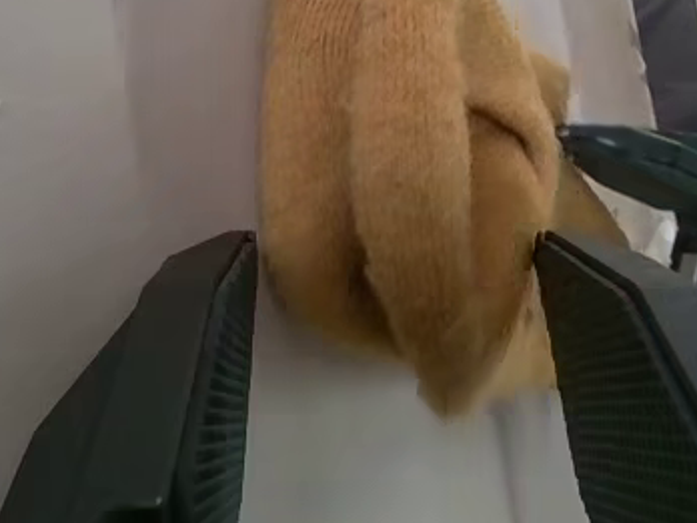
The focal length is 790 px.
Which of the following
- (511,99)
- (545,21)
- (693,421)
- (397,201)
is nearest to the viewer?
(693,421)

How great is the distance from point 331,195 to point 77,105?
33 millimetres

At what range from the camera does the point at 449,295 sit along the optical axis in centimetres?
10.1

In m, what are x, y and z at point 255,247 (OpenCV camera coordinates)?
(-0.012, -0.002, 0.098)

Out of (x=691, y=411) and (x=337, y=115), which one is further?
(x=337, y=115)

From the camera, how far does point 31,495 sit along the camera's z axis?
66 millimetres

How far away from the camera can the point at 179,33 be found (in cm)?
9.7

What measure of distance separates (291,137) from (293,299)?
0.84 inches

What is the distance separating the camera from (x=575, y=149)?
20.7cm

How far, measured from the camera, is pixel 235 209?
100 mm

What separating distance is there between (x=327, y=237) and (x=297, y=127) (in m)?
0.015

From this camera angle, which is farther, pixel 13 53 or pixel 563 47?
pixel 563 47

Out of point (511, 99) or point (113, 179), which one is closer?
point (113, 179)

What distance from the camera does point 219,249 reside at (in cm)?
9.3

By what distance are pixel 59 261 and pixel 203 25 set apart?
1.57 inches

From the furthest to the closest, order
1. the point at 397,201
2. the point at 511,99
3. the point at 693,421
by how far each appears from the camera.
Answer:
1. the point at 511,99
2. the point at 397,201
3. the point at 693,421

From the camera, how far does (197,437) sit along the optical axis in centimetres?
7.2

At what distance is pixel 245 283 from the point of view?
9.5 centimetres

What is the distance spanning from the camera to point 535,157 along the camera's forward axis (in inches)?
4.79

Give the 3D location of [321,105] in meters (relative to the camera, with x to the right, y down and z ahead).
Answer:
(-0.004, -0.021, 0.103)

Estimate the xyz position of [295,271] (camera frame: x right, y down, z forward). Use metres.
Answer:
(-0.007, 0.001, 0.102)

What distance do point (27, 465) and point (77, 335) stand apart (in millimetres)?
14
